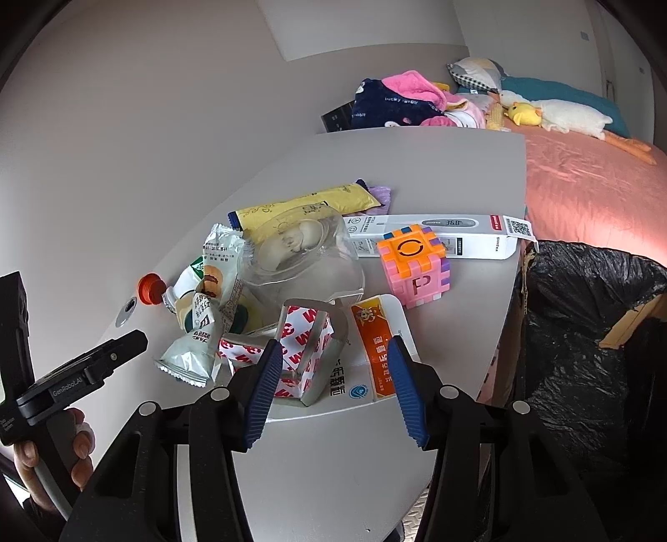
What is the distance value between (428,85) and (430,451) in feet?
2.320

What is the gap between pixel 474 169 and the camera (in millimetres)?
263

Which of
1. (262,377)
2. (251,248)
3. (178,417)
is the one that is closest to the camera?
(178,417)

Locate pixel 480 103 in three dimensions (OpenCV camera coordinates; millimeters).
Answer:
(815, -987, 993)

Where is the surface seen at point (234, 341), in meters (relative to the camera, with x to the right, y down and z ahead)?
(-0.054, 0.033, 0.127)

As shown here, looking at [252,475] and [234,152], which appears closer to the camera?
[252,475]

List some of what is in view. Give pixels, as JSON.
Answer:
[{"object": "clear plastic container", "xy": [309, 262]}, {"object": "long white thermometer box", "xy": [438, 233]}]

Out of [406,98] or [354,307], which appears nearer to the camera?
[354,307]

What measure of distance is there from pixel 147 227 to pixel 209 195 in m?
0.141

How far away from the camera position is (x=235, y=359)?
0.422 feet

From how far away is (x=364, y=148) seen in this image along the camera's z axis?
403 millimetres

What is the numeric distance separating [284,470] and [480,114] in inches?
45.98

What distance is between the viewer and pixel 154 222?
37.0 cm

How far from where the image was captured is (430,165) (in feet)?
0.976

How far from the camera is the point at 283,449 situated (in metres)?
0.135

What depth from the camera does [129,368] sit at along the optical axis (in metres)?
0.234

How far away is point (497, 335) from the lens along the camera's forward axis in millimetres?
137

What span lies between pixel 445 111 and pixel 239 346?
3.074 feet
